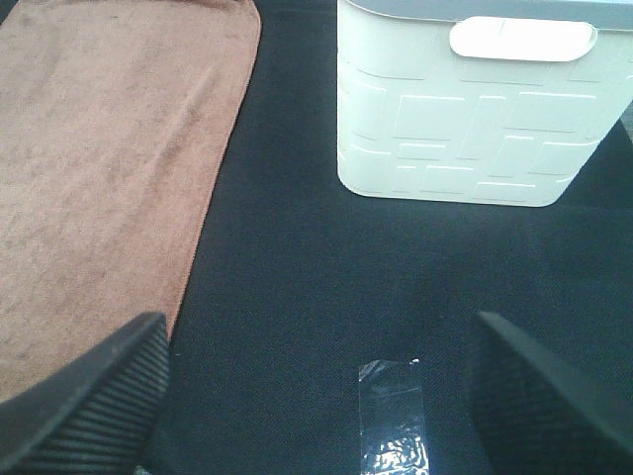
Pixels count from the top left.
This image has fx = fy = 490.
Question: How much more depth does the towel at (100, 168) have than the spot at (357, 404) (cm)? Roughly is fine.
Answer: 13 cm.

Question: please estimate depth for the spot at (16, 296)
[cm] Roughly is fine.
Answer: 39 cm.

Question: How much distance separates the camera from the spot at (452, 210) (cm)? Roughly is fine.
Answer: 46 cm.

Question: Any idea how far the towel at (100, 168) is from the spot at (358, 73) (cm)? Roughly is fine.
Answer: 27 cm.

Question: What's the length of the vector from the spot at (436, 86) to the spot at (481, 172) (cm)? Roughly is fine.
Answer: 11 cm.

